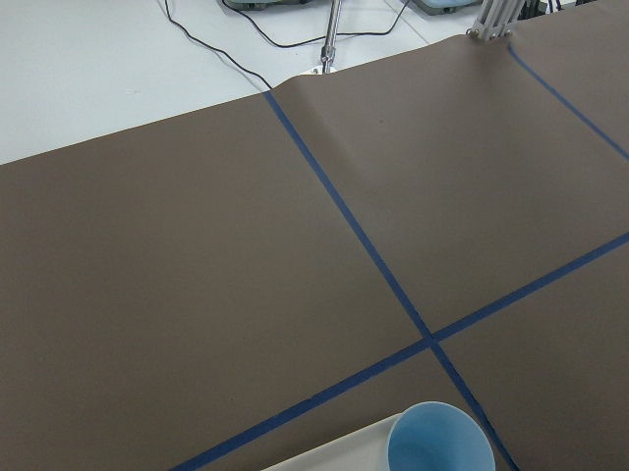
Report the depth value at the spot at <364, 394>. ~42.0 cm
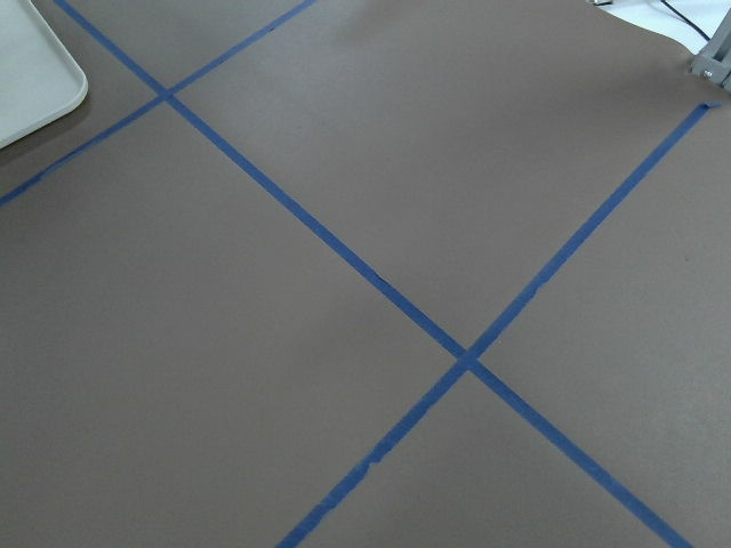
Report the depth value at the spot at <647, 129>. ~48.7 cm
